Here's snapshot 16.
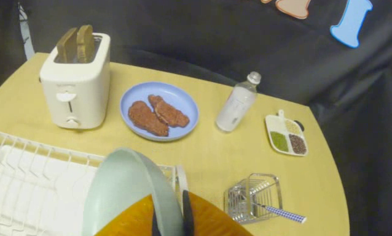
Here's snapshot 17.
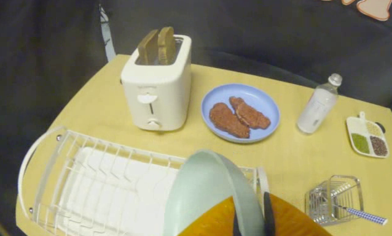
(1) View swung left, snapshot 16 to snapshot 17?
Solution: yes
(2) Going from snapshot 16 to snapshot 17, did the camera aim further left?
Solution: yes
